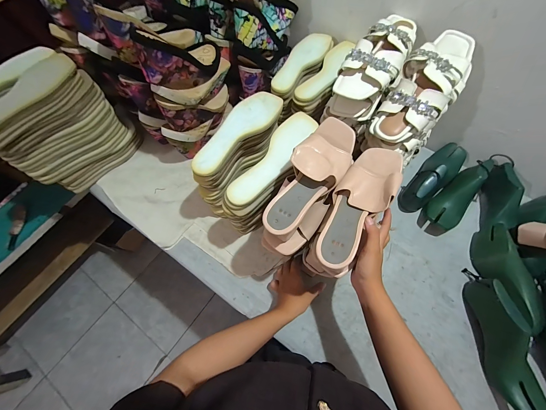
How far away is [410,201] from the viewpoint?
616 millimetres

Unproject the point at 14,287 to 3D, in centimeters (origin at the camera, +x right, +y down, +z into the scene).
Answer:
(-112.8, 35.9, 102.8)

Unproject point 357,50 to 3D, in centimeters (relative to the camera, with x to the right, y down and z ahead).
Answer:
(15.9, -29.0, 44.3)

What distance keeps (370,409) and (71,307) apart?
1499mm

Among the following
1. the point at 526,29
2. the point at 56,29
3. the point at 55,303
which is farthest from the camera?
the point at 55,303

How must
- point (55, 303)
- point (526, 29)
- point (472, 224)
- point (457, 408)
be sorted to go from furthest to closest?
1. point (55, 303)
2. point (472, 224)
3. point (526, 29)
4. point (457, 408)

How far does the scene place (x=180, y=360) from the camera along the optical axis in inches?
13.72

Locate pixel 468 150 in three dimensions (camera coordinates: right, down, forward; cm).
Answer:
(53.5, -14.9, 64.6)

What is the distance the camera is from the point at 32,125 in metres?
0.468

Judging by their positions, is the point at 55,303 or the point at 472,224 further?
the point at 55,303

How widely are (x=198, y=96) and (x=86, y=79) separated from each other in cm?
23.9

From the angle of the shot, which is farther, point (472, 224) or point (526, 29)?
point (472, 224)

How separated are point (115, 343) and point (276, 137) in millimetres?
1301

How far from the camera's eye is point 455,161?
0.645 m

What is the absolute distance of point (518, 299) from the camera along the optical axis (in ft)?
1.619

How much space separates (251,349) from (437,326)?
1.353 ft

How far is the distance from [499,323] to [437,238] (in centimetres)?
20.1

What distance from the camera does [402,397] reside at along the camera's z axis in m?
0.301

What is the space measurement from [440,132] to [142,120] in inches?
31.47

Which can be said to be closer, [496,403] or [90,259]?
[496,403]

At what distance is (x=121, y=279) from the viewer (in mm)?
1268

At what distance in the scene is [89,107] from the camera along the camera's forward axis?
542 mm

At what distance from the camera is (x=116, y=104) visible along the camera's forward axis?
73.7 cm
